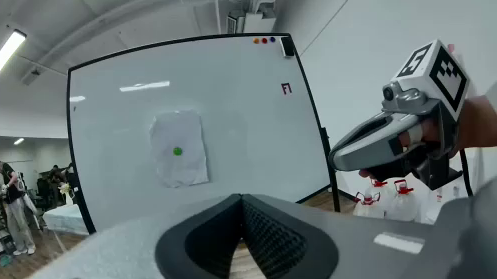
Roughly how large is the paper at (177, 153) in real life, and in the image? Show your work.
Physical span ≈ 29.9 cm
Edges: (172, 112), (182, 185)
Apparent span = sqrt((182 - 172)^2 + (185 - 112)^2) = 74 px
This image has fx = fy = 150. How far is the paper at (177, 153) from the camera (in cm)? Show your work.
Depth = focal length * physical span / apparent span = 150 * 29.9 / 74 = 60.6 cm
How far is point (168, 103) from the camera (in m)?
0.601
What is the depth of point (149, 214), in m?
0.511
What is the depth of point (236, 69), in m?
0.705
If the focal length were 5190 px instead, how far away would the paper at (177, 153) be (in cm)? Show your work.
Depth = focal length * physical span / apparent span = 5190 * 29.9 / 74 = 2097.0 cm
